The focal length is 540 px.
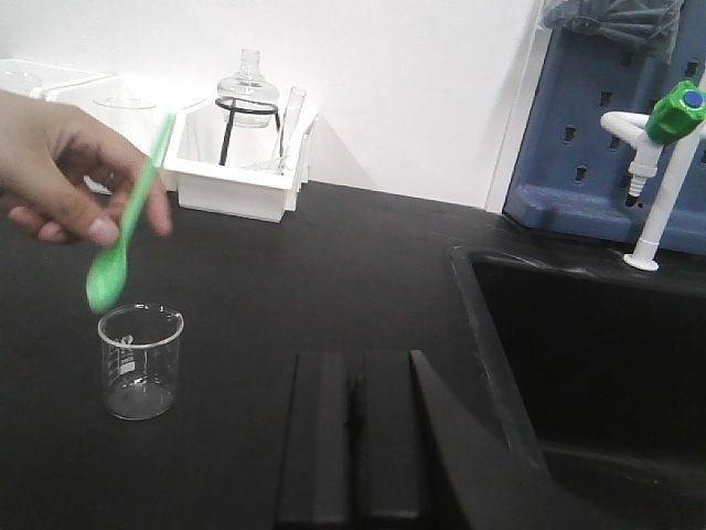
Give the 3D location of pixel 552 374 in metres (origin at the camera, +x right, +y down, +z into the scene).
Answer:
(0.270, 0.170, 0.742)

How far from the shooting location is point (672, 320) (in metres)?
0.710

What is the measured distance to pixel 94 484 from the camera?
0.300m

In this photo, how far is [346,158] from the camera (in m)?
0.872

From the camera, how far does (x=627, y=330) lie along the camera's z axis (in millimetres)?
716

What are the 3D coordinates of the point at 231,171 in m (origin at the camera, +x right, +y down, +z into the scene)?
(-0.143, -0.092, 0.645)

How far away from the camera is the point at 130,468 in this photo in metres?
0.313

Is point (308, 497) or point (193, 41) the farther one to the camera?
point (193, 41)

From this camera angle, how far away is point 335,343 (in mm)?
464

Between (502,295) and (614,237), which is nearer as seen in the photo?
(502,295)

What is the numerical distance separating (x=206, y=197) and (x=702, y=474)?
0.780m

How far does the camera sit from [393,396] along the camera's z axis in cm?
10.0

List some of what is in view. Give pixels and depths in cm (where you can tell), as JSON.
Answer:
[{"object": "green spoon", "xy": [125, 226], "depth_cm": 32.3}, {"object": "small glass beaker", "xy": [139, 362]}]

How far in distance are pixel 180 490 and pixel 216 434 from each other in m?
0.046

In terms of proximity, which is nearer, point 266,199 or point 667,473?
point 266,199

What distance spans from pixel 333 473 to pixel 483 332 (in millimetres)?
469

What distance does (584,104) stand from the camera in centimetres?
79.2

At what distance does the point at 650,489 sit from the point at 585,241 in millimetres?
349
